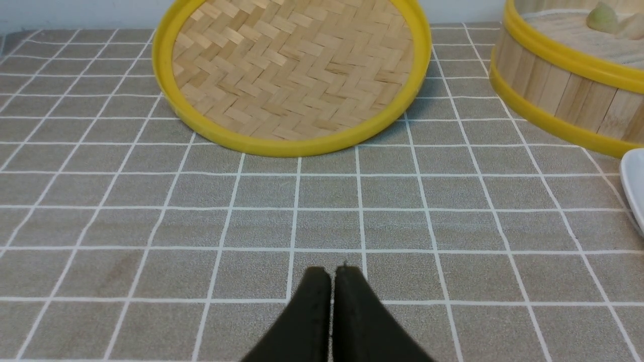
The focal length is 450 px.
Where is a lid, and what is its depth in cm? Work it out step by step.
Position in the image: (291, 75)
Edges: (156, 78), (423, 78)
Apparent size = 423 - 156 = 267 px
Actual size ≈ 23.4 cm
Depth = focal length × actual size / apparent size = 450 × 23.4 / 267 = 39.4 cm
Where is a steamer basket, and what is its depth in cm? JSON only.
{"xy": [554, 91], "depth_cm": 38.3}
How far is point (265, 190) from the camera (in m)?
0.34
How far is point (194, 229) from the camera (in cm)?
30.9
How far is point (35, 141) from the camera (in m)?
0.38
